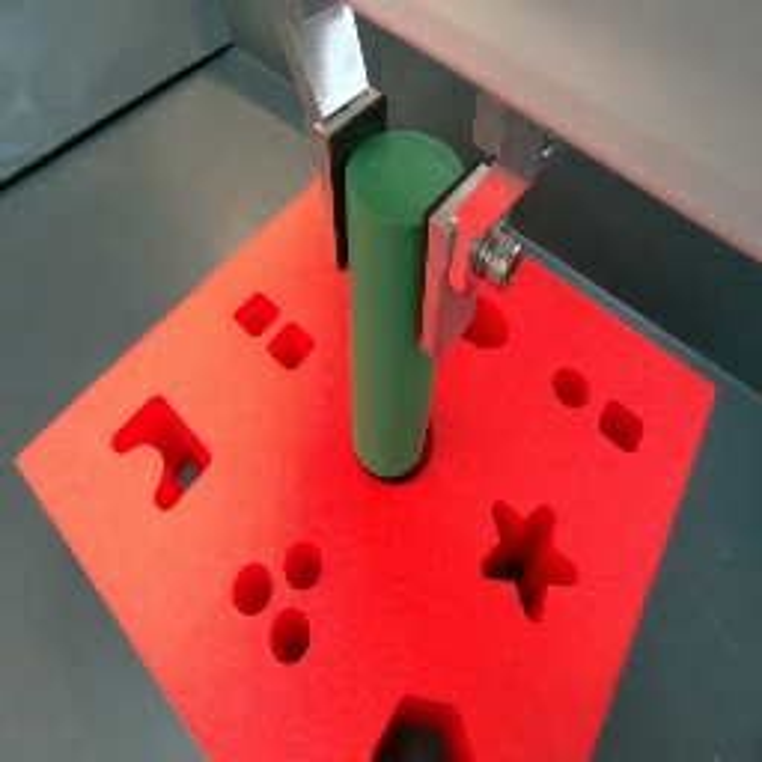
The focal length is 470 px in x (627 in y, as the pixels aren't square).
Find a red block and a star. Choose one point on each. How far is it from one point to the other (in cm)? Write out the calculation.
Red block: at (293, 602), depth: about 17.3 cm
Star: at (525, 555), depth: about 21.2 cm
Difference in the image plane: about 10.0 cm
Depth difference = 21.2 - 17.3 = 3.9 cm
Distance = sqrt(difference in the image plane^2 + depth difference^2) = sqrt(10.0^2 + 3.9^2) = 10.7 cm
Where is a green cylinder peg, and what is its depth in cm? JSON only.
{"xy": [394, 180], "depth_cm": 12.3}
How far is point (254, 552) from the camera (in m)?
0.181
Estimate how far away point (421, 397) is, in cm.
16.1
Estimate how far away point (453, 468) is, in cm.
20.0
